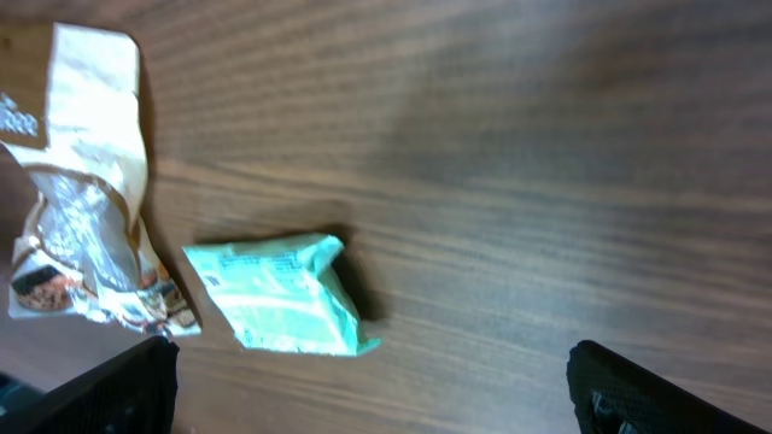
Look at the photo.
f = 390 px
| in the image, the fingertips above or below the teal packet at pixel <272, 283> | below |
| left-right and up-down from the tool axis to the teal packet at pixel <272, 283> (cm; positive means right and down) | (-5.9, 4.9) |
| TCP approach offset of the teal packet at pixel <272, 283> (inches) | 4.0 |
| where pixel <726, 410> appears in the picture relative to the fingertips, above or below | below |
